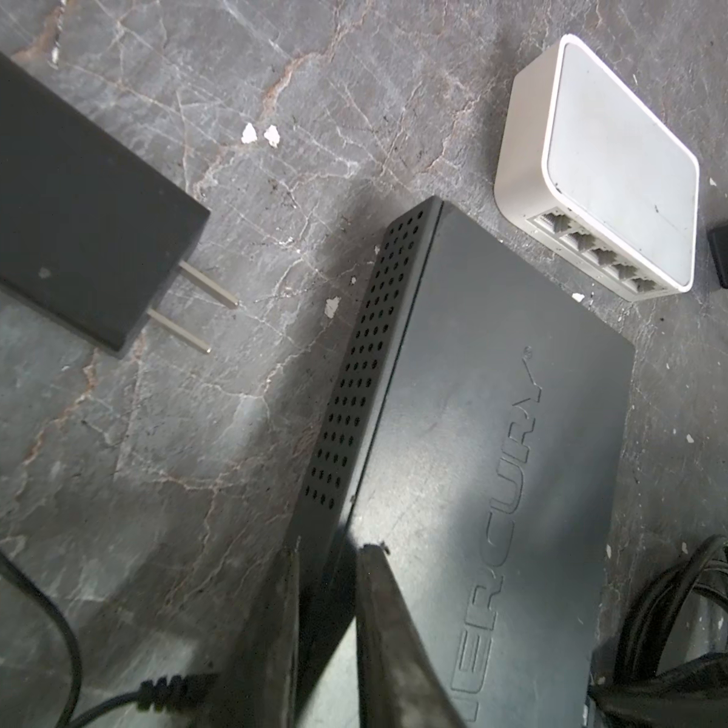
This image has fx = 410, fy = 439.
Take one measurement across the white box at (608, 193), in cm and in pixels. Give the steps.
Real span ~ 11.3 cm
Edge pixels: (511, 95), (693, 280)
Span in the image = sqrt((693 - 511)**2 + (280 - 95)**2) = 260 px
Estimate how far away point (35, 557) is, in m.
0.090
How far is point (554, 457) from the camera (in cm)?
12.7
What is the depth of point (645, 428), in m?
0.196
